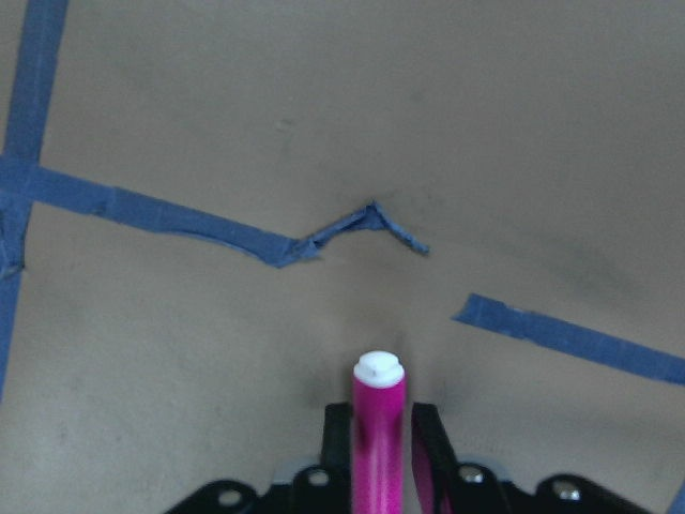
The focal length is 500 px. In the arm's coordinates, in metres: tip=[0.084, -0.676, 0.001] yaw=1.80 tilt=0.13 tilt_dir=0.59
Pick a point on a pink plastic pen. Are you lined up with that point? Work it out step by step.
Pink plastic pen: at (380, 471)
Spot straight below the gripper: (382, 439)
Error right in the picture ~ -0.002 m
Error up in the picture ~ -0.001 m
Picture right, in the arm's axes = (cos(yaw), sin(yaw)) = (cos(1.80), sin(1.80)) = (-0.227, 0.974)
Picture up, in the arm's axes = (-sin(yaw), cos(yaw)) = (-0.974, -0.227)
Move = error right * picture right + error up * picture up = -0.002 * (-0.227, 0.974) + (-0.001) * (-0.974, -0.227) = (0.001, -0.002) m
Goal = tip + move = (0.084, -0.676) + (0.001, -0.002) = (0.085, -0.678) m
Length of the move = sqrt(0.001**2 + (-0.002)**2) = 0.002 m
Lined up (within 0.02 m)? 0.002 < 0.02, so yes
